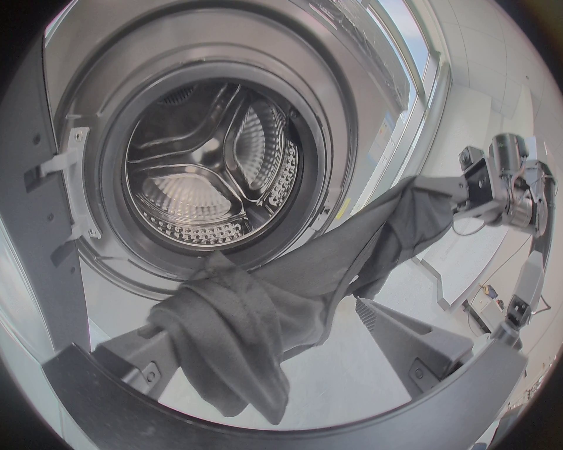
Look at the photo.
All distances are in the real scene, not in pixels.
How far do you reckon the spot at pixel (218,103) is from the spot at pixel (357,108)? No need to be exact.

The vector from the spot at pixel (218,103) to the spot at pixel (357,108) has a length of 34 cm.

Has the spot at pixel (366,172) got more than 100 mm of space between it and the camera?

Yes

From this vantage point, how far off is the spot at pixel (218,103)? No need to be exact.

Seen from the camera, the spot at pixel (218,103) lies at a depth of 32 cm.

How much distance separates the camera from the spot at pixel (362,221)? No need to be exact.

The distance from the camera to the spot at pixel (362,221) is 14 cm.

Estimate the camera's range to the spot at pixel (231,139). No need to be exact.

From the viewpoint of this photo, the spot at pixel (231,139) is 39 cm away.

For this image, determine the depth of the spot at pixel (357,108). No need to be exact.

Along the camera's viewing axis, the spot at pixel (357,108) is 19 cm out.

